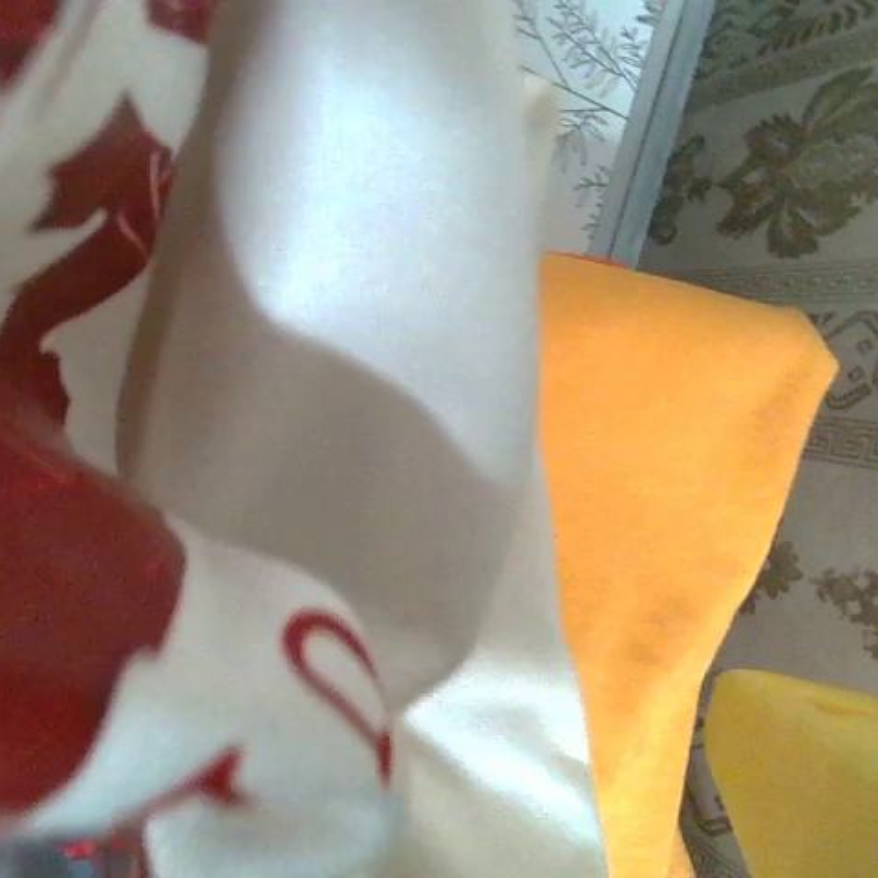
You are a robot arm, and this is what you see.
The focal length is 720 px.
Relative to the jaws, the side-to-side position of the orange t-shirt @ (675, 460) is 8 centimeters right.
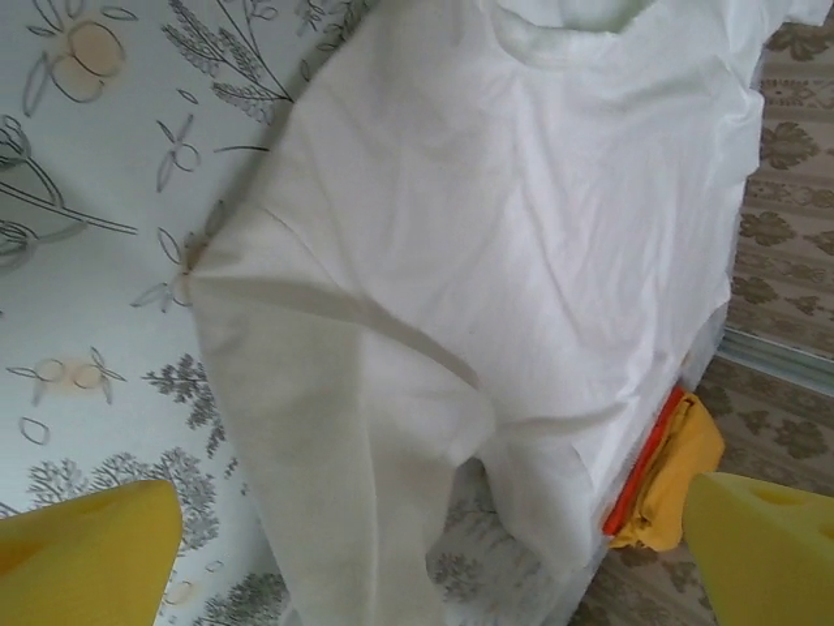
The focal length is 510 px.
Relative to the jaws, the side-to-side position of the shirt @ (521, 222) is 5 centimeters right.
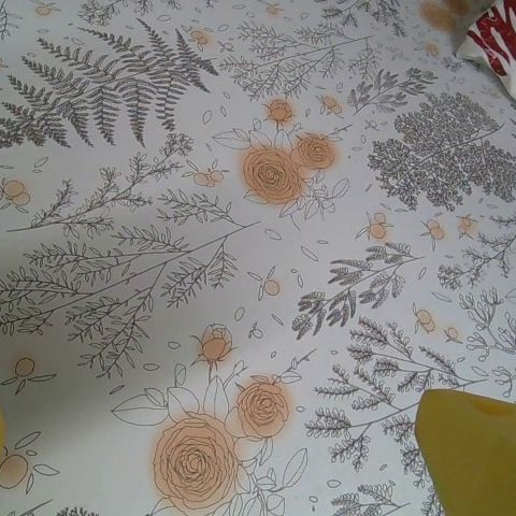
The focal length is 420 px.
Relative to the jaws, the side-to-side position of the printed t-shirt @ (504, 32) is 26 centimeters right.
